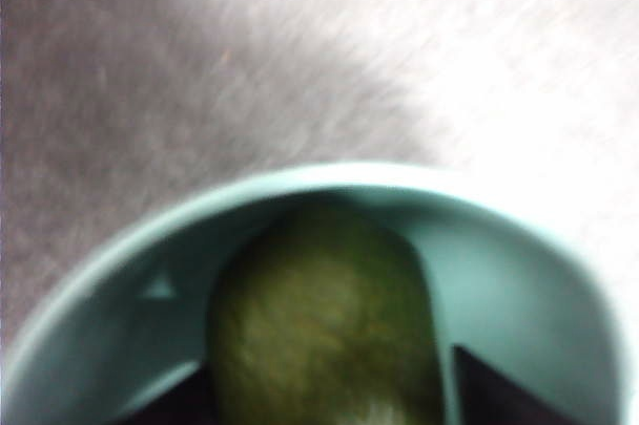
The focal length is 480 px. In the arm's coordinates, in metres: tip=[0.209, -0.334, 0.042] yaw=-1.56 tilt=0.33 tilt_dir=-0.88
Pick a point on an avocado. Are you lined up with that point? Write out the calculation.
Avocado: at (325, 349)
Going straight down, the gripper lands at: (348, 359)
Offset right in the image ≈ -0.013 m
Offset up in the image ≈ 0.015 m
Image right, in the arm's axes = (cos(yaw), sin(yaw)) = (cos(-1.56), sin(-1.56)) = (0.011, -1.000)
Image up, in the arm's axes = (-sin(yaw), cos(yaw)) = (1.000, 0.011)
Move = offset right * image right + offset up * image up = -0.013 * (0.011, -1.000) + 0.015 * (1.000, 0.011) = (0.015, 0.013) m
New position = tip + move = (0.209, -0.334) + (0.015, 0.013) = (0.224, -0.321) m
Length of the move = sqrt(0.015^2 + 0.013^2) = 0.01985 m
Lined up (within 0.02 m)? 0.01985 < 0.02, so yes
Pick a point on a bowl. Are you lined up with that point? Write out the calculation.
Bowl: at (526, 276)
Going straight down, the gripper lands at: (348, 359)
Offset right in the image ≈ 0.067 m
Offset up in the image ≈ 0.014 m
Image right, in the arm's axes = (cos(yaw), sin(yaw)) = (cos(-1.56), sin(-1.56)) = (0.011, -1.000)
Image up, in the arm's axes = (-sin(yaw), cos(yaw)) = (1.000, 0.011)
Move = offset right * image right + offset up * image up = 0.067 * (0.011, -1.000) + 0.014 * (1.000, 0.011) = (0.015, -0.067) m
New position = tip + move = (0.209, -0.334) + (0.015, -0.067) = (0.224, -0.401) m
Length of the move = sqrt(0.015^2 + (-0.067)^2) = 0.069 m
Lined up (within 0.02 m)? 0.069 >= 0.02, so no
